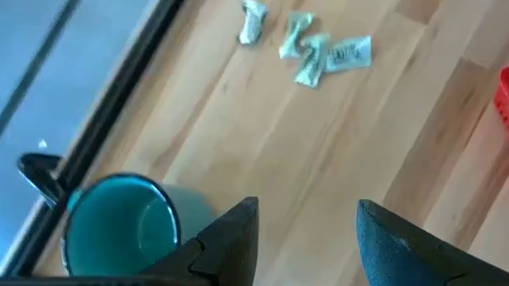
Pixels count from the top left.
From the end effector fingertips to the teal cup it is 11.6 inches.
